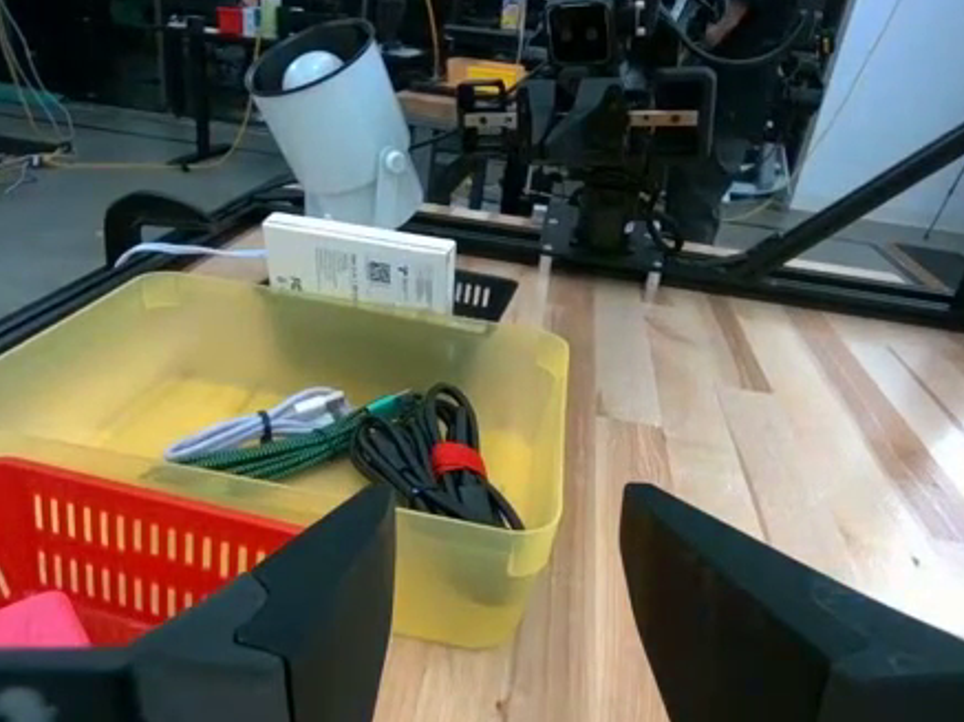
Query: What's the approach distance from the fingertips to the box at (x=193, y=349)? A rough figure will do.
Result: Roughly 33cm.
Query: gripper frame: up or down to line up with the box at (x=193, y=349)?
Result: Down.
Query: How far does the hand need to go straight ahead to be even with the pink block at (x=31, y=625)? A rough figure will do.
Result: Roughly 9cm.
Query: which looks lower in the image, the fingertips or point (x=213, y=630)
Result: Point (x=213, y=630).
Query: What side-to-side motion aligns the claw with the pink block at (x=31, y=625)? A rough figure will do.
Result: Left: 15cm.
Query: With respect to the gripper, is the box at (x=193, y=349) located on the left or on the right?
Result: Left.
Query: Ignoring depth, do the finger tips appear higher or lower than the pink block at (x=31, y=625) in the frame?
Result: Higher.
